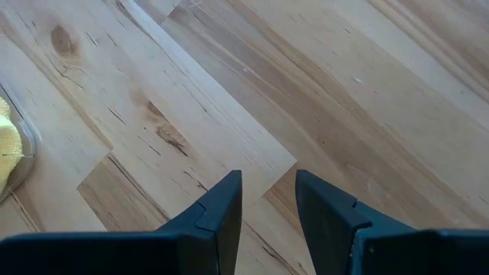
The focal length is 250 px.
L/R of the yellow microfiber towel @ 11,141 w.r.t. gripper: Left.
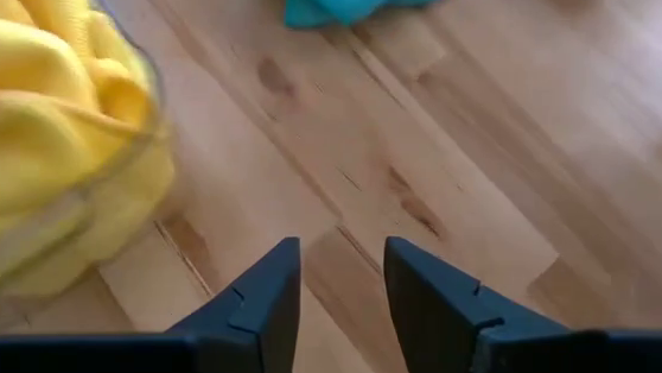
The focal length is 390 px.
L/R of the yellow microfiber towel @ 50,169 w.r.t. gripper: Left.
